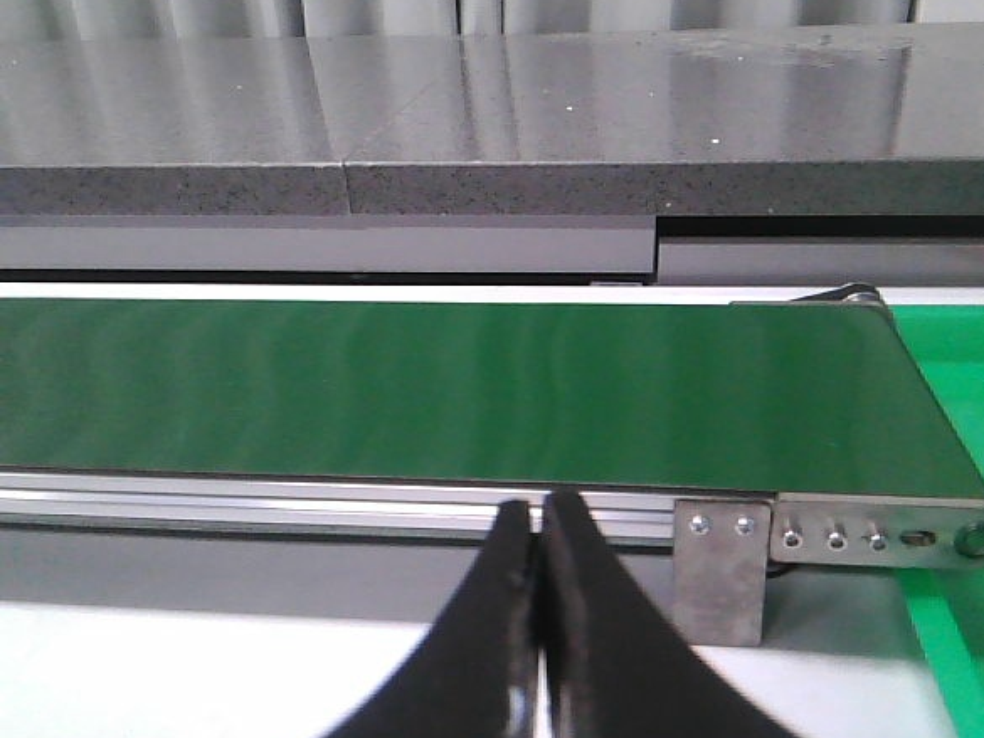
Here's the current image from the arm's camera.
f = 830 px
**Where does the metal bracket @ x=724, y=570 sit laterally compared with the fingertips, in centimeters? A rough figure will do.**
right: 7

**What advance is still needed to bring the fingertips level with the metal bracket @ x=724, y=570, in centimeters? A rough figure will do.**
15

